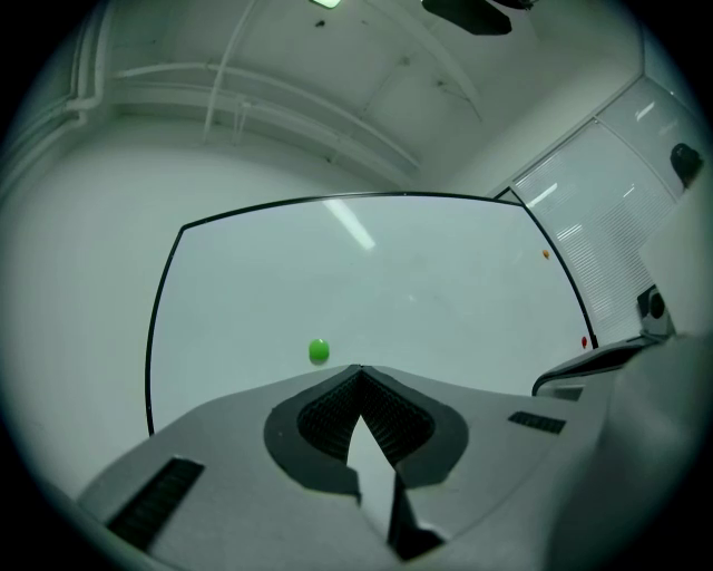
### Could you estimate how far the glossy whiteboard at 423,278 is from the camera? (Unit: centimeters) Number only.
30.3

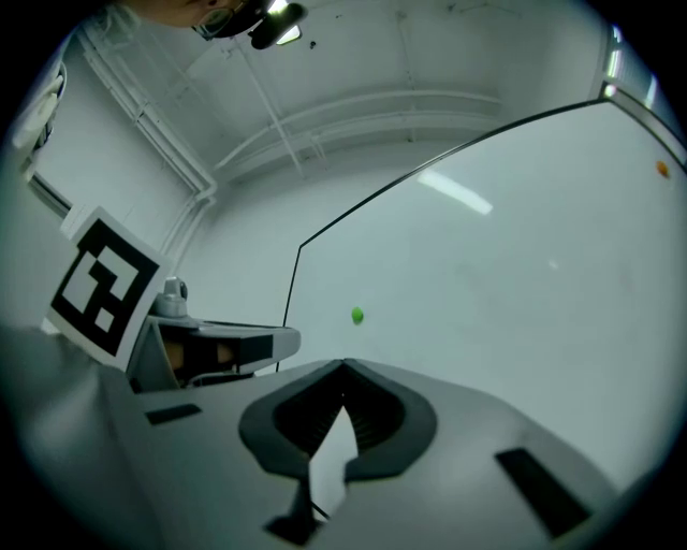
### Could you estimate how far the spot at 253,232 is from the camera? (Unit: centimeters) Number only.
155.9

